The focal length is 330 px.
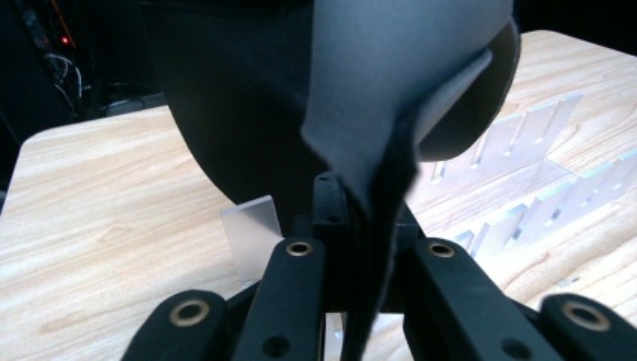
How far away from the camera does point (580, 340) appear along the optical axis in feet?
0.167

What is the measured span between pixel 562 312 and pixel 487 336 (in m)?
0.017

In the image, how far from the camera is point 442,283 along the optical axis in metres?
0.063

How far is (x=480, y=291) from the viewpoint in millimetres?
61

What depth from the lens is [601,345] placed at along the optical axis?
0.164 ft

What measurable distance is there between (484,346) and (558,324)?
0.016m

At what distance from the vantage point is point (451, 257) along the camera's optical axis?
0.072m

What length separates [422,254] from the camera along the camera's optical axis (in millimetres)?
73

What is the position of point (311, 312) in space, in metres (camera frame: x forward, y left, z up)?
(0.057, 0.001, -0.023)

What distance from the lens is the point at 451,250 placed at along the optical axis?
75 millimetres

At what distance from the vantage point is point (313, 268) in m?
0.068

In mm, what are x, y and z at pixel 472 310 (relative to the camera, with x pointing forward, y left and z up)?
(56, -27, -22)
